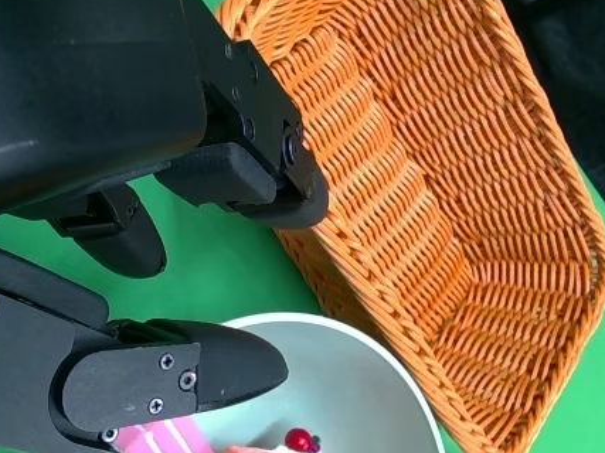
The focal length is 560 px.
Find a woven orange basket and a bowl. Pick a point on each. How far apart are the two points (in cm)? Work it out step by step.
Woven orange basket: pixel (462, 239), depth ≈ 39.4 cm
Bowl: pixel (346, 391), depth ≈ 27.9 cm
Offset across the image ≈ 14.0 cm
Depth offset = 39.4 - 27.9 = 11.5 cm
Total distance = √(offset across the image² + depth offset²) = √(14.0² + 11.5²) = 18.1 cm
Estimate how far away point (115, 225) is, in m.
0.160
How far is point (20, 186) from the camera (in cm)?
7.4
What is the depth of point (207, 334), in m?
0.139
